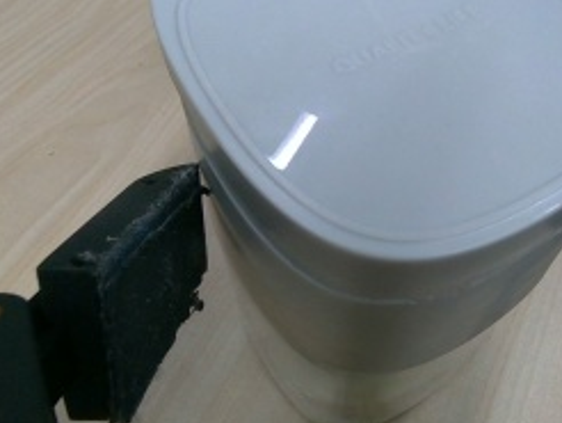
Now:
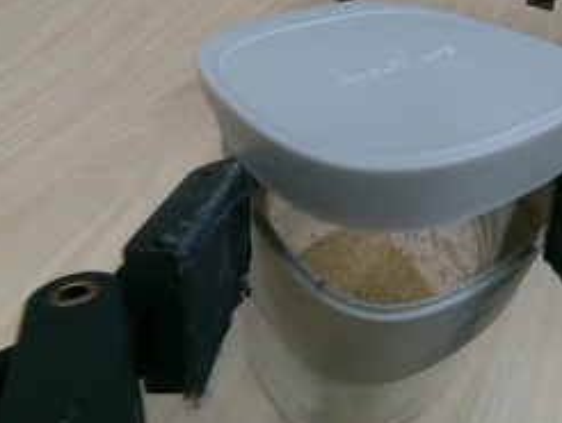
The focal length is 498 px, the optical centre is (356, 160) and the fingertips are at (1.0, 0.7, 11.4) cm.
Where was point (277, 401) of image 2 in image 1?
[278, 381]
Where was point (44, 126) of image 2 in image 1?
[16, 85]
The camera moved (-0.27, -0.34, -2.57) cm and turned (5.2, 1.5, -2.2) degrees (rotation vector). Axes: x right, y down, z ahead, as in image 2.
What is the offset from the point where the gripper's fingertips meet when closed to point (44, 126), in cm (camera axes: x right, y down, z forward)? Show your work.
Same point in image 1: (16, 85)
Lens distortion: small
Without the rotation = (16, 85) rotated by (-5.2, -1.5, 2.2) degrees = (3, 116)
Shift in x = 3 − 44 = -41 px
Pixels from centre = 3 − 356 = -353 px
Depth = (focal length × move right − pixels from centre × move ahead) ÷ shift = (498 × (-0.27) − (-353) × (-2.57)) ÷ (-41) = (-134.46 − 907.21) ÷ (-41) = -1041.67 ÷ (-41) = 25.4 cm
Right of the camera ≈ -16.1 cm
Down from the camera ≈ -1.7 cm
From the fingertips = (right, down, depth) − fingertips = (-16.1, -1.7, 25.4) − (1.0, 0.7, 11.4) = (-17.1, -2.4, 14.0) cm
Would the fingertips close on that exact spot? no
